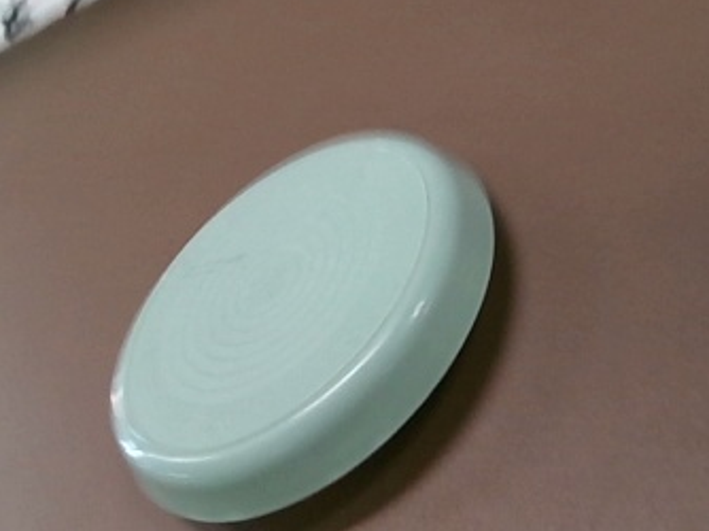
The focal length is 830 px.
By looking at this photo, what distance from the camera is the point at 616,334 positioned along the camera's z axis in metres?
0.258

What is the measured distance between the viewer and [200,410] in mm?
310

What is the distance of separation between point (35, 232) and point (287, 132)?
21.5 cm

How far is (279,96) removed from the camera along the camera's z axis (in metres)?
0.470

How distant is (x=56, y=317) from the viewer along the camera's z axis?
471mm

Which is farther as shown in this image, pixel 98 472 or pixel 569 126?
pixel 98 472

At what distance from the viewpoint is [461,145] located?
0.356m

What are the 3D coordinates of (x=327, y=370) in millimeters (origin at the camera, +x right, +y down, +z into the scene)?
(-9, 36, 282)

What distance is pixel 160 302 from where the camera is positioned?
37.1 cm

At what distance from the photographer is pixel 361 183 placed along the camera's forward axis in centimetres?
33.5

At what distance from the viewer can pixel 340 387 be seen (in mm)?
275

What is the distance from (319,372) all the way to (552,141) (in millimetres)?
132

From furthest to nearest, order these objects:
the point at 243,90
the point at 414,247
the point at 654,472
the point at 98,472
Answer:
the point at 243,90
the point at 98,472
the point at 414,247
the point at 654,472

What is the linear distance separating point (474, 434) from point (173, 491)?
0.116 metres

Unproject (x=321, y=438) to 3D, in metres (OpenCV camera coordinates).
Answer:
(-0.011, 0.058, 0.275)

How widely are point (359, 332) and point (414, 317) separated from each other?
0.021 meters

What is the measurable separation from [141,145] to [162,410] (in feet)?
0.849

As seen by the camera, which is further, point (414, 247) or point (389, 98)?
point (389, 98)

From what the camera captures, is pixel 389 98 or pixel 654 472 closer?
pixel 654 472

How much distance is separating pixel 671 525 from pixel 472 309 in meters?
0.099

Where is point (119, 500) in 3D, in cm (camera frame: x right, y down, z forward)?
(-10.0, 10.0, 35.2)

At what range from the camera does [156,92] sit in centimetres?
57.1

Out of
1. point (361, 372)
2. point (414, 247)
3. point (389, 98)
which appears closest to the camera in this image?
point (361, 372)
